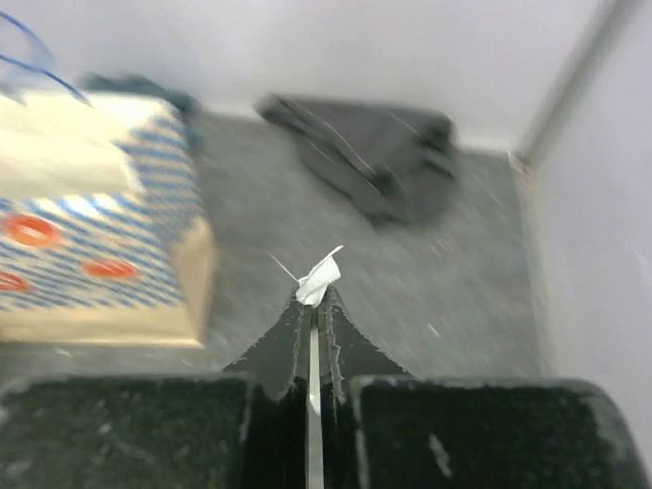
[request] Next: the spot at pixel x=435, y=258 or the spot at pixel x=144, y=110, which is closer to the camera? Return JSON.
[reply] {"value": "spot at pixel x=144, y=110"}
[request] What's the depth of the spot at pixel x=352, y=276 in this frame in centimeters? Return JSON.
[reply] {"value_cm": 65.0}
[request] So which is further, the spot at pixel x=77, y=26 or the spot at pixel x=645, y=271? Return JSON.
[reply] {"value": "spot at pixel x=77, y=26"}
